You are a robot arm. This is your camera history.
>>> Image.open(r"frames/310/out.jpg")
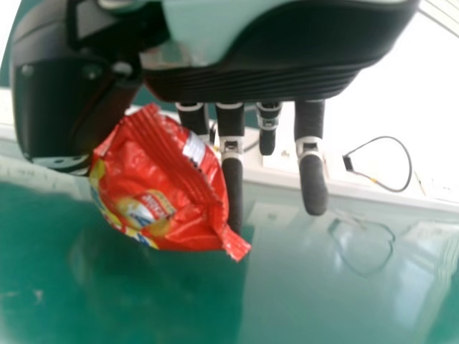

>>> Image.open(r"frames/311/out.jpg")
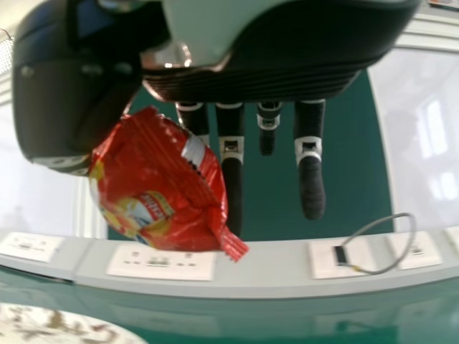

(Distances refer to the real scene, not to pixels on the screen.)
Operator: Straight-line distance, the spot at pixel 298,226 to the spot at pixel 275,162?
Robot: About 14.4 centimetres.
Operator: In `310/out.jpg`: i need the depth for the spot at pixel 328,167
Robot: Close to 53.4 centimetres.
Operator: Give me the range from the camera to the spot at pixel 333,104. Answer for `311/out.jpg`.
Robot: The spot at pixel 333,104 sits about 58.2 centimetres away.
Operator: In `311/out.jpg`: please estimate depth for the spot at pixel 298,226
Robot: 55.6 centimetres, roughly.
